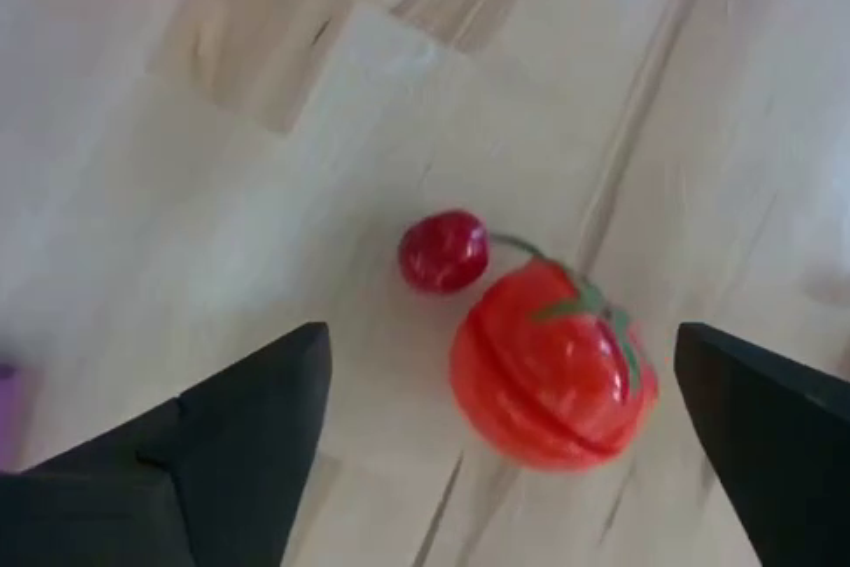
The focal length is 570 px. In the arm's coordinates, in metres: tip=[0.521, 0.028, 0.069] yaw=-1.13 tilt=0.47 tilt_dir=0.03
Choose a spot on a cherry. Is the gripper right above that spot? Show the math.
Cherry: at (443, 245)
Spot straight below the gripper: (472, 331)
Error right in the picture ≈ -0.007 m
Error up in the picture ≈ 0.024 m
Picture right, in the arm's axes = (cos(yaw), sin(yaw)) = (cos(-1.13), sin(-1.13)) = (0.427, -0.904)
Picture up, in the arm's axes = (-sin(yaw), cos(yaw)) = (0.904, 0.427)
Move = error right × picture right + error up × picture up = -0.007 × (0.427, -0.904) + 0.024 × (0.904, 0.427) = (0.019, 0.017) m
Goal = tip + move = (0.521, 0.028) + (0.019, 0.017) = (0.540, 0.045) m
Length of the move = √(0.019² + 0.017²) = 0.025 m
Lined up (within 0.02 m)? 0.025 ≥ 0.02, so no
